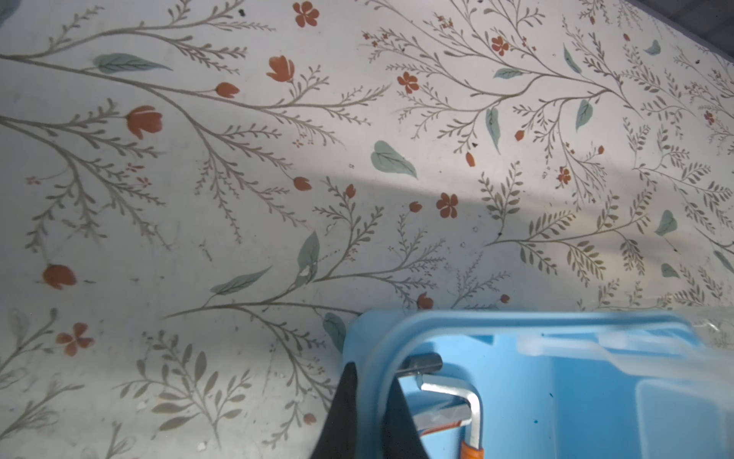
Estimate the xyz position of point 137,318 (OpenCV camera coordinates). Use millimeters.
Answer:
(-105, 38, 117)

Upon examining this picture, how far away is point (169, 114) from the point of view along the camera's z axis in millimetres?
131

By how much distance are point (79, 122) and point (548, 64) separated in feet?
1.016

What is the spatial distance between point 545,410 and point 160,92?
27.4 centimetres

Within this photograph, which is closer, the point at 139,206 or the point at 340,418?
the point at 340,418

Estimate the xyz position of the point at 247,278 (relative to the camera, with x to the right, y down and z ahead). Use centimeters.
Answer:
(-6.1, 2.3, 13.1)

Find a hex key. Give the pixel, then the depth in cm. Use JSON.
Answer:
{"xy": [468, 397], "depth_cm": 14.0}

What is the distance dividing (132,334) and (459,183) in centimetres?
19.2

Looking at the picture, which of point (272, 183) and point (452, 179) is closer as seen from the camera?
point (272, 183)

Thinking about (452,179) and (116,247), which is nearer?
(116,247)

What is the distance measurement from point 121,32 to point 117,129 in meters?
0.048

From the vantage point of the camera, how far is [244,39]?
0.482ft

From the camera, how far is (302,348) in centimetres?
13.4

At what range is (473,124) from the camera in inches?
7.20

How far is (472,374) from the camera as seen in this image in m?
0.145

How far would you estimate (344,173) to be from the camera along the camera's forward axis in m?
0.152

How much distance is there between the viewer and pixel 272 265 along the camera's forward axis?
135 mm

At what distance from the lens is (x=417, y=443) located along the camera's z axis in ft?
0.199
